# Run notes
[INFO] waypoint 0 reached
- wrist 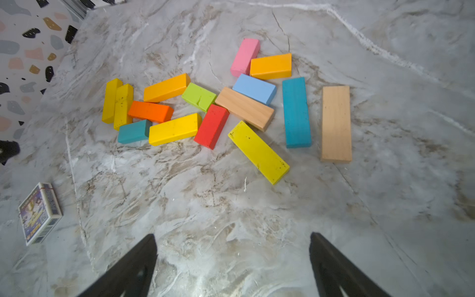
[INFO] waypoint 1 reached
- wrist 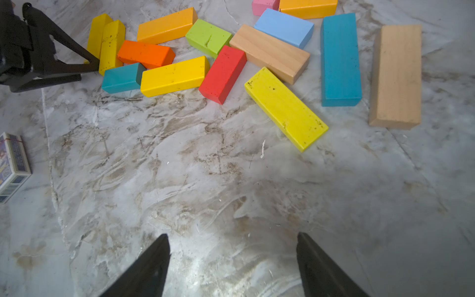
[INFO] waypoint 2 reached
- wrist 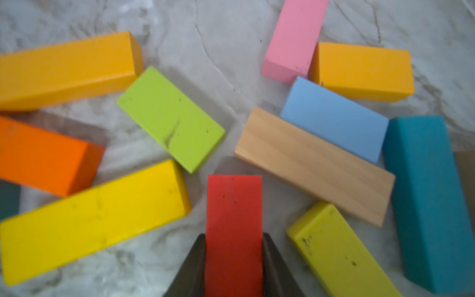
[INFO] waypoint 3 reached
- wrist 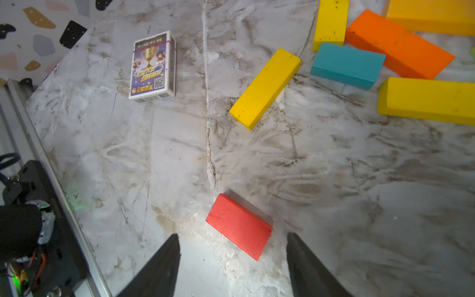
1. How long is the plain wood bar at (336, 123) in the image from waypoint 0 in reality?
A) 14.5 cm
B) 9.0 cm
B
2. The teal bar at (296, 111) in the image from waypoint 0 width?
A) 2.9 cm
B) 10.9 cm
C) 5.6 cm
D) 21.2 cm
A
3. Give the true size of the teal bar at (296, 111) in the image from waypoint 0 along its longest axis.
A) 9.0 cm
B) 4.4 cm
A
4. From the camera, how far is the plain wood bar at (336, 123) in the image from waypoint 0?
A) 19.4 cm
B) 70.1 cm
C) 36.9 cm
A
